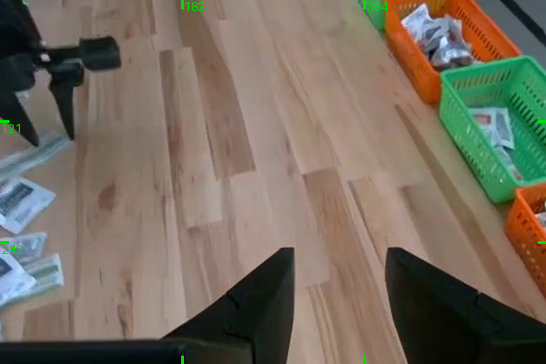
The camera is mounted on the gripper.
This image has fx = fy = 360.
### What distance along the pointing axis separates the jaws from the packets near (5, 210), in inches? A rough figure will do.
9

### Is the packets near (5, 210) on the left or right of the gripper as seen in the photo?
left

